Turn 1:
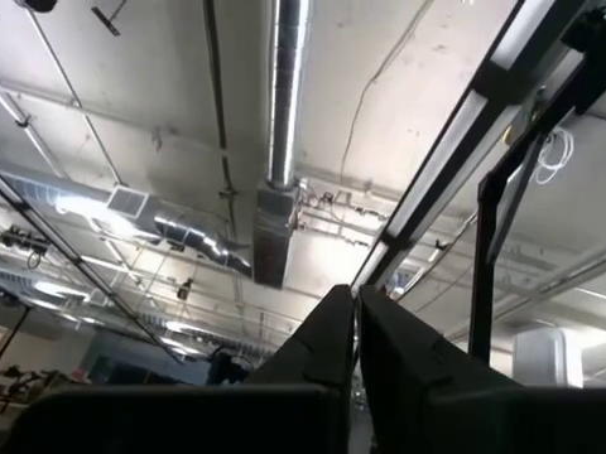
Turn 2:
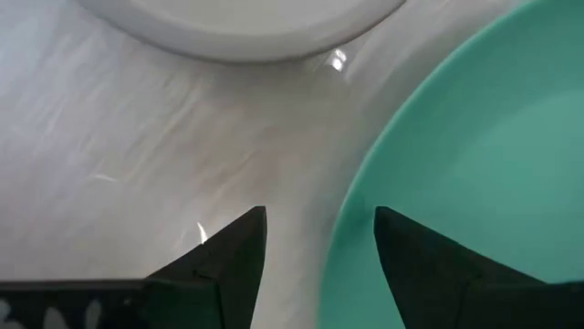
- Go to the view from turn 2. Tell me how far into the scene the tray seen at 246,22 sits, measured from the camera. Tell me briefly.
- That's 0.103 metres.
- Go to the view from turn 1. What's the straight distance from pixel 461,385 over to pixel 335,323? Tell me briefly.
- Best guess: 0.029 metres.
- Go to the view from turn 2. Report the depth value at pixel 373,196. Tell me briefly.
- Estimated at 0.120 metres.
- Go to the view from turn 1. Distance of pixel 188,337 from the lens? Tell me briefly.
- Depth: 4.193 metres.
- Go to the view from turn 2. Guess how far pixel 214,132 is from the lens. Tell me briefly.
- That's 0.115 metres.
